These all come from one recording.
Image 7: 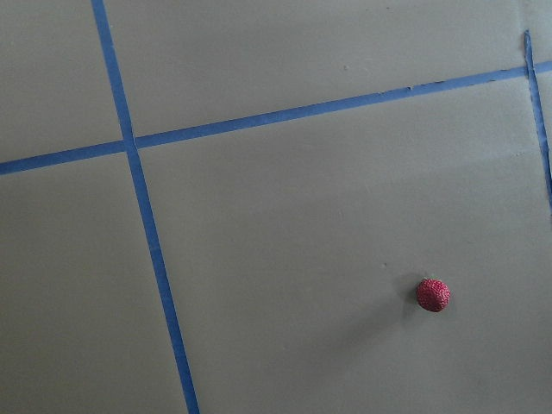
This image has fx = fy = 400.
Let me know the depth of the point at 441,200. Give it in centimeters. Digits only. 39.4
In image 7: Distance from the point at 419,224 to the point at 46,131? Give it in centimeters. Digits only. 34.7
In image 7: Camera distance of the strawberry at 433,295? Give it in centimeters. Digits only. 36.6
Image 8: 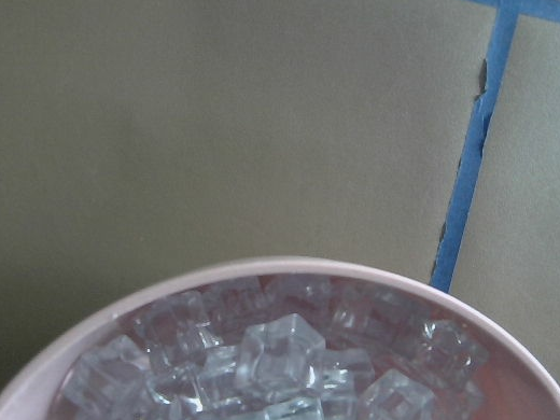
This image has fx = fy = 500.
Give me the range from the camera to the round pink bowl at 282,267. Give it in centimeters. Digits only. 13.4
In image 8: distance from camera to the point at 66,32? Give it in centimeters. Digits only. 21.6
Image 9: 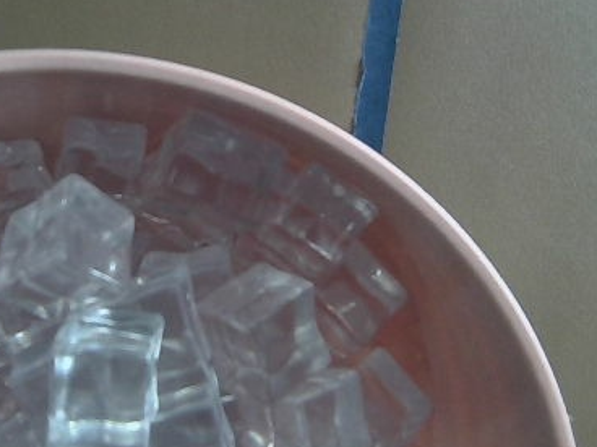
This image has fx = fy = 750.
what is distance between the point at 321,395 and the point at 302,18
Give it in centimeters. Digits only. 11.2
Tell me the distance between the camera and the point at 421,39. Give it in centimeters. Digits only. 23.0
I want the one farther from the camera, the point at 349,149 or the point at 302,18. point at 302,18
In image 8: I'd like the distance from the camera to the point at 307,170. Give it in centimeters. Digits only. 23.2
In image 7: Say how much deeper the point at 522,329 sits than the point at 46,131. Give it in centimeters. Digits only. 7.6
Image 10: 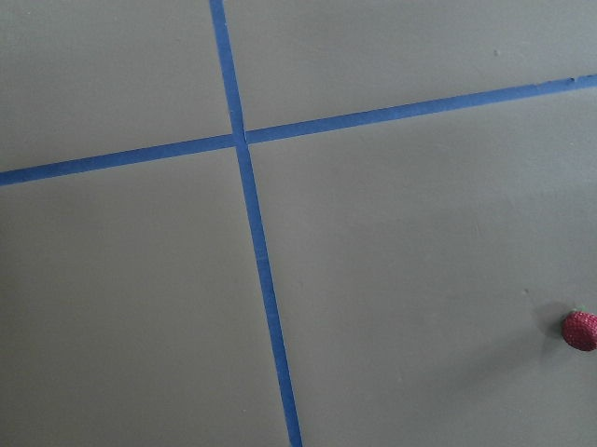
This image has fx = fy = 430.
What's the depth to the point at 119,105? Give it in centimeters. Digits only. 32.0
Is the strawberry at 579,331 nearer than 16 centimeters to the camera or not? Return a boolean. false
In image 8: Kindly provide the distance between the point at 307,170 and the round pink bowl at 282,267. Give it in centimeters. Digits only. 10.5
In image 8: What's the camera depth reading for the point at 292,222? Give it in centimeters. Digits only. 23.5
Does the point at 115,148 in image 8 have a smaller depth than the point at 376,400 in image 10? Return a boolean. true
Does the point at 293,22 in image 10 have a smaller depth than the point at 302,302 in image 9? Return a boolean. false
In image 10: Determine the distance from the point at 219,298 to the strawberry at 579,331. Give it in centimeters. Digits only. 28.0
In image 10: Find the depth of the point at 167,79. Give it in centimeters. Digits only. 32.1
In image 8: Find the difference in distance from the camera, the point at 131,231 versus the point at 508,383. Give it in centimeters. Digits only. 6.0
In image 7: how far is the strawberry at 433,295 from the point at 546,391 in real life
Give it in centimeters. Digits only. 18.9
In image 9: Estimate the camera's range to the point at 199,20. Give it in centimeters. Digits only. 22.0
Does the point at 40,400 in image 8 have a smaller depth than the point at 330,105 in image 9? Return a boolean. true
